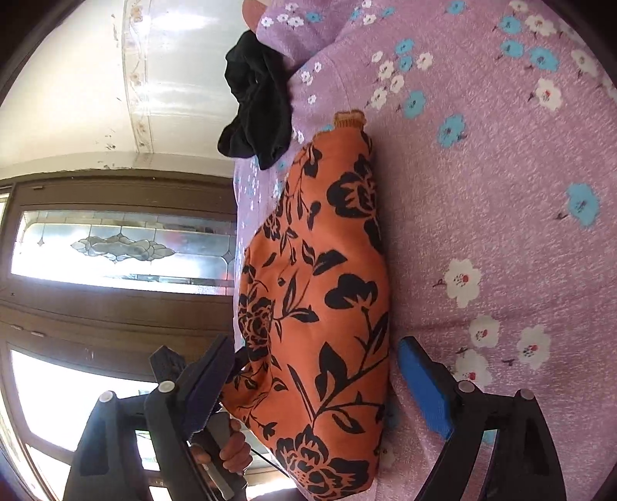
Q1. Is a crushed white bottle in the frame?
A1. No.

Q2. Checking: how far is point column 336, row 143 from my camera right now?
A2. 153 mm.

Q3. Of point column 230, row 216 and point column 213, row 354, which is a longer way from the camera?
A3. Point column 230, row 216.

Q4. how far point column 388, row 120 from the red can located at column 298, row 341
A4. Red can not visible.

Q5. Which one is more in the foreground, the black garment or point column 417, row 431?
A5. Point column 417, row 431.

